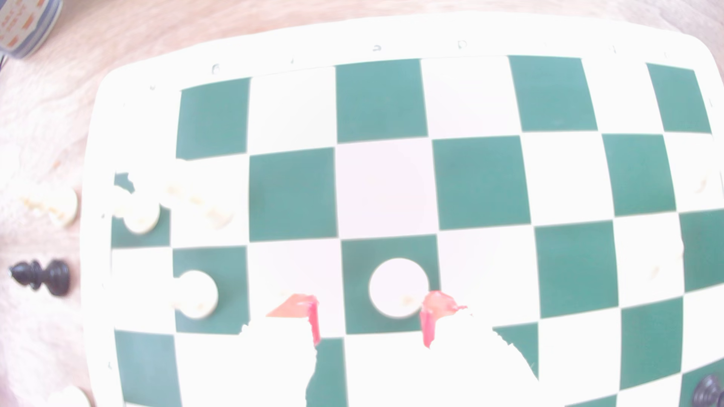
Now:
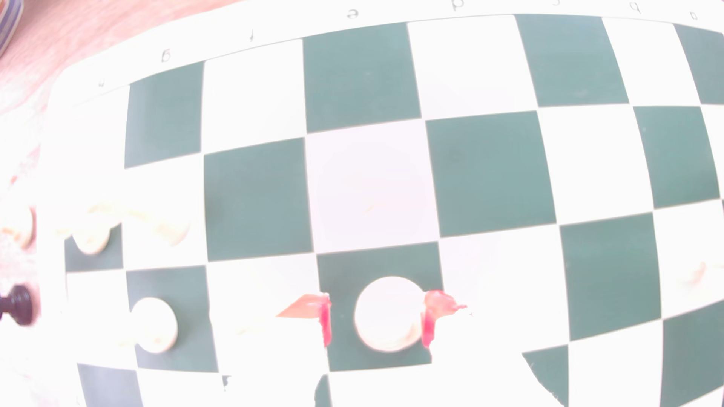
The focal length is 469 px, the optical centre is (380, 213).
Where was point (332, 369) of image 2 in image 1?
[348, 332]
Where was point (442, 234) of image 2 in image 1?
[441, 228]
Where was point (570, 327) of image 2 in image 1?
[540, 308]
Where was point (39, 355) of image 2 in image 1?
[72, 324]
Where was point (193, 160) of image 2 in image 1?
[238, 159]
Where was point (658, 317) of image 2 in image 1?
[616, 305]
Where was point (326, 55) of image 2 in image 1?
[354, 81]
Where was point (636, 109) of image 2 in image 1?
[604, 135]
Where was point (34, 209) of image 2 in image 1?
[79, 192]
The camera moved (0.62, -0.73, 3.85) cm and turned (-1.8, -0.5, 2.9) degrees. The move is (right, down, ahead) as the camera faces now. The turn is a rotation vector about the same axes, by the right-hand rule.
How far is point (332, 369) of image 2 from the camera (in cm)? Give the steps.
Same point in image 1: (348, 332)
Lens distortion: too large to triangulate
Depth by eye ≈ 13.5 cm
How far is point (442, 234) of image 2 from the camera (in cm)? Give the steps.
Same point in image 1: (441, 228)
Lens distortion: small
Without the rotation = (441, 228) rotated by (1.8, 0.5, -2.9) degrees = (445, 210)
Parallax in y = 210 - 234 = -24 px
Pixels from centre = 210 - 213 = -3 px
Depth = (focal length × move down - pixels from centre × move ahead) / parallax = (469 × (-0.73) - (-3) × 3.85) / (-24) = (-342.37 - (-11.55)) / (-24) = -330.82 / (-24) = 13.8 cm
